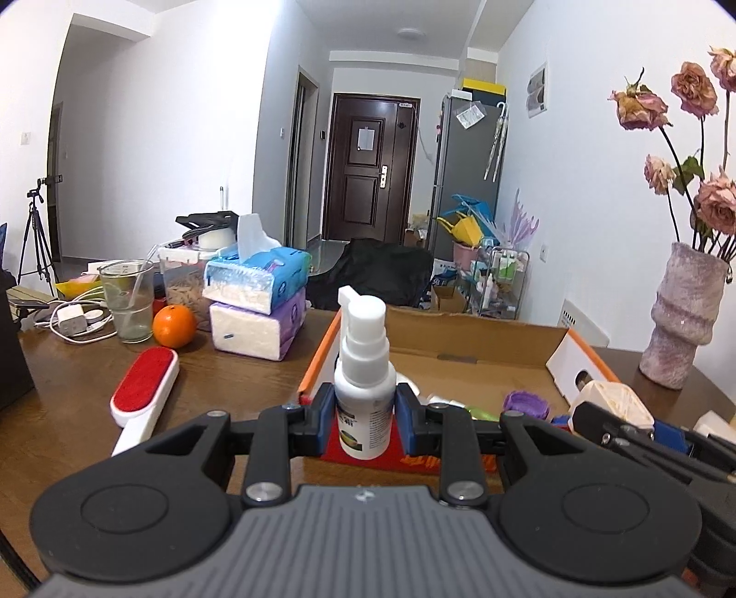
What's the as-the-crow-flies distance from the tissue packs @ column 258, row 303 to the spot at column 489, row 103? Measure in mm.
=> 3033 mm
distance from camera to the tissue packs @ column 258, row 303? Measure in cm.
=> 40.6 cm
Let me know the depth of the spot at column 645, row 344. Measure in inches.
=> 31.0 in
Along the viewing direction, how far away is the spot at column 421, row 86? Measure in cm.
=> 387.4 cm
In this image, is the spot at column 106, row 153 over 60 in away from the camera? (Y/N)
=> Y
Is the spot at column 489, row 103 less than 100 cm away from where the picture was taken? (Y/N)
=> N
